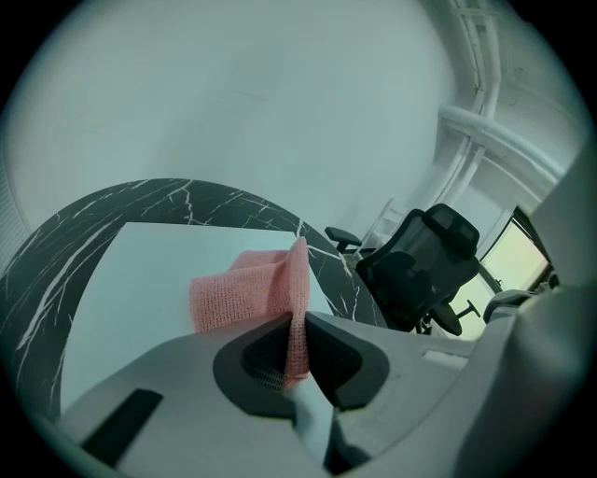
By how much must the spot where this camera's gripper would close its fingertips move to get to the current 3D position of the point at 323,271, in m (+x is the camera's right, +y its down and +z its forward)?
(0.043, 0.009, 0.159)

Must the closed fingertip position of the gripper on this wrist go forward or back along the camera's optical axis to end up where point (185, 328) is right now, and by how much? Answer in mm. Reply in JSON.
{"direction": "back", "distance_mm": 32}

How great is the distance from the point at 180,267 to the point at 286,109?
2.514 feet

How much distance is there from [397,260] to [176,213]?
95.6cm

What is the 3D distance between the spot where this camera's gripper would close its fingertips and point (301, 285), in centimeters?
1.6

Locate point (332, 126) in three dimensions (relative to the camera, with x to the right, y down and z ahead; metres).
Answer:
(0.200, -0.639, 0.657)

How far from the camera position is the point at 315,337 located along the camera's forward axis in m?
0.09

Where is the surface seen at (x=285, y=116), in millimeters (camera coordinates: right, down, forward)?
(-53, -590, 546)

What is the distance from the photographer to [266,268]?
0.417 feet

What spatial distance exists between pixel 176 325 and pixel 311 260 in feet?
0.79

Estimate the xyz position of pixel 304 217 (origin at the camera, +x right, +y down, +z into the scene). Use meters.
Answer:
(0.055, -0.158, 1.024)

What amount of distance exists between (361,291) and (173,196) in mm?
488

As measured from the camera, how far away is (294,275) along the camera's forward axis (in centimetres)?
12.0

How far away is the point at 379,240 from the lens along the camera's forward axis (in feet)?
4.70

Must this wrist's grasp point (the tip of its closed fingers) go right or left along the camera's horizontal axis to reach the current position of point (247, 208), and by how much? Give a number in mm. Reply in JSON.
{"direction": "left", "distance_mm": 137}

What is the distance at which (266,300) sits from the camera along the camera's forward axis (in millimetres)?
114

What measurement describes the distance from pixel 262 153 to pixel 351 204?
82.0 cm

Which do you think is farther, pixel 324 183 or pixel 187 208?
pixel 324 183

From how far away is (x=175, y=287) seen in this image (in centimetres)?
9.6

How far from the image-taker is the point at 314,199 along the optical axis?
0.95 m

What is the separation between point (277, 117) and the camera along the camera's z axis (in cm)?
53.4

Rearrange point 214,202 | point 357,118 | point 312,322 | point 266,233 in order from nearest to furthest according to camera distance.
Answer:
point 312,322 < point 266,233 < point 214,202 < point 357,118

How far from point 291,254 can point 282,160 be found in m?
0.71

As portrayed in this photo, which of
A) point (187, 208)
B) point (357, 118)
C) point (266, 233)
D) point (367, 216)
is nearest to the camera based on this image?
point (266, 233)

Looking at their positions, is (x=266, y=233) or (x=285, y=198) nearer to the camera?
(x=266, y=233)

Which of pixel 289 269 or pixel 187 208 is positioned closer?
pixel 289 269

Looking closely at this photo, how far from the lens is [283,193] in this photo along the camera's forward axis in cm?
82.5
